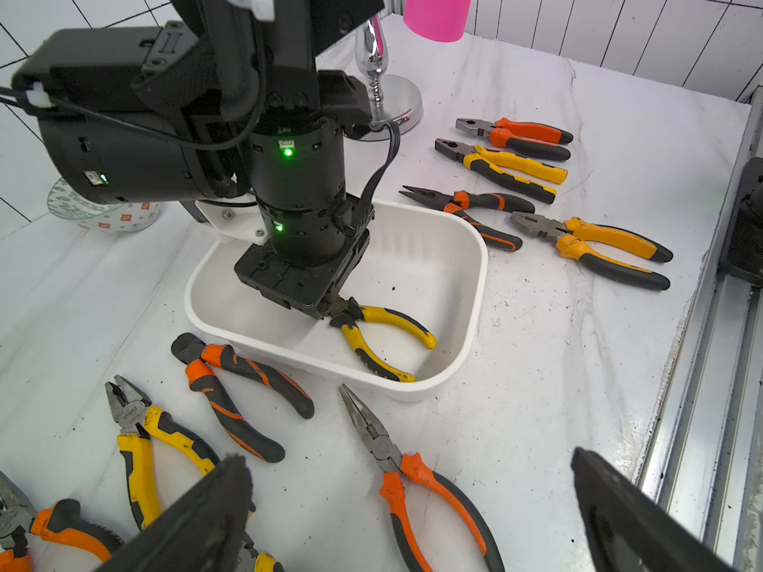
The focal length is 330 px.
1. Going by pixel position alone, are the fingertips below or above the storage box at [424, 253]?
below
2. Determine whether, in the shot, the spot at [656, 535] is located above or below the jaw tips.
below
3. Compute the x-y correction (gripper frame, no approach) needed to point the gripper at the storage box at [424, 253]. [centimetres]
right: 2.4, down: 4.4
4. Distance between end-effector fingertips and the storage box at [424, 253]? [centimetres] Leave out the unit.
26.0
